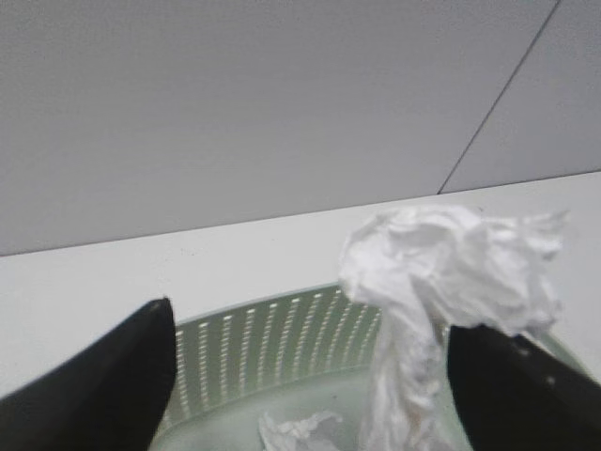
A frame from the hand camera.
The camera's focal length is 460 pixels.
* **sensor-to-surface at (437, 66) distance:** 342 millimeters.
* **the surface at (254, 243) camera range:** 361 millimeters.
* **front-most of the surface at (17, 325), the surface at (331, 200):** The surface at (17, 325).
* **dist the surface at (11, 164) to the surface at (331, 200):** 248 millimeters.
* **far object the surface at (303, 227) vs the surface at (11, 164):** The surface at (303, 227).
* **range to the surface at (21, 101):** 260 millimeters.
